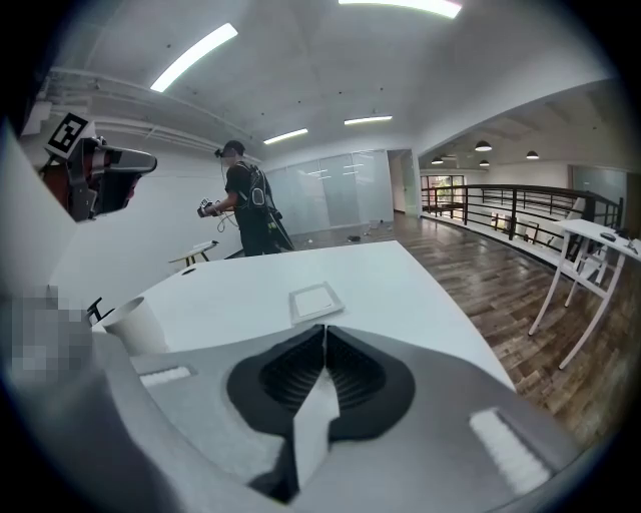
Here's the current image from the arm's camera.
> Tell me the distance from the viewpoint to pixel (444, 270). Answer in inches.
Approx. 56 in
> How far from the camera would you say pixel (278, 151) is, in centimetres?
Approx. 396 cm
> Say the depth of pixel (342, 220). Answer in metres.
Approx. 4.46 m
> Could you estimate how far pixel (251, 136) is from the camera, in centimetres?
Approx. 276 cm
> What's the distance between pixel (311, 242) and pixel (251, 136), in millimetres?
Approx. 2885 mm
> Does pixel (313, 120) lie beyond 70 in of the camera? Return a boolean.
True
